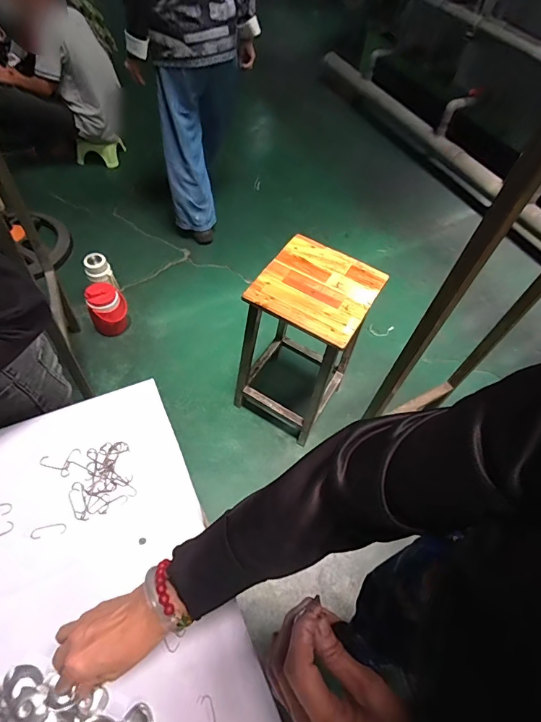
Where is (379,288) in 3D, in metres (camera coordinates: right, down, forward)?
(0.287, -0.192, 1.065)

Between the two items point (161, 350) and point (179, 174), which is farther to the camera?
point (179, 174)

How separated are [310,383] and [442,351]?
0.614 meters

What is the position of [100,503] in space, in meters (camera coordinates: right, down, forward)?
(-0.235, 0.196, 0.556)

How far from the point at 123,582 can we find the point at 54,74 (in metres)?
2.258

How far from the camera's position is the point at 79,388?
1.327 m

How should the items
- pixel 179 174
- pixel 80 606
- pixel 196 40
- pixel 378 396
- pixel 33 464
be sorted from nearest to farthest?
1. pixel 80 606
2. pixel 33 464
3. pixel 378 396
4. pixel 196 40
5. pixel 179 174

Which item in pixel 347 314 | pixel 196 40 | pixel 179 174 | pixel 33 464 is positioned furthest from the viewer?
pixel 179 174

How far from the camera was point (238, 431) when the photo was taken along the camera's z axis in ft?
4.797

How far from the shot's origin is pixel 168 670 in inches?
18.03

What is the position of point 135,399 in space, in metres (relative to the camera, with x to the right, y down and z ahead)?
(-0.214, 0.061, 0.639)

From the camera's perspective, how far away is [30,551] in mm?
517

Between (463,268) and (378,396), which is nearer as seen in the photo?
(463,268)

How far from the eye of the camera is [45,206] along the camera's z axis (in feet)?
6.615

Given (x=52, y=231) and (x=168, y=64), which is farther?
(x=52, y=231)

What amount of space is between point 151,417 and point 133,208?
5.723 feet

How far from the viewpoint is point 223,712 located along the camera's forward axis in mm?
448

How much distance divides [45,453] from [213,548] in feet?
1.132

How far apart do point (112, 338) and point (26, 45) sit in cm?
170.9

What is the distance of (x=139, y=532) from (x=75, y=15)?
233.3 centimetres

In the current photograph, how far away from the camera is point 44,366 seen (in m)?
0.730

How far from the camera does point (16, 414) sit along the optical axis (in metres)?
0.685

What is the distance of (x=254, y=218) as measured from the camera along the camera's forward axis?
6.400 feet
